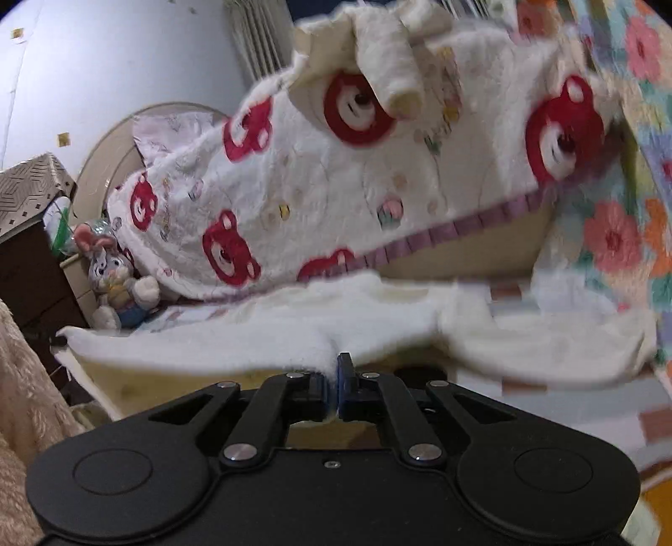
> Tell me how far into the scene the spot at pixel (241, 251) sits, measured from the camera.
93.7 centimetres
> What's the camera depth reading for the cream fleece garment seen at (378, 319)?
63.7 centimetres
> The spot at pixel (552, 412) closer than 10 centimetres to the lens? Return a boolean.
False
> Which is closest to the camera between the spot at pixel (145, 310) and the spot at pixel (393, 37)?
The spot at pixel (393, 37)
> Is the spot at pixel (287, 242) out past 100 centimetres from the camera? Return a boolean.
False
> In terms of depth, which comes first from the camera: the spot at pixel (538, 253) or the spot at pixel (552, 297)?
The spot at pixel (552, 297)
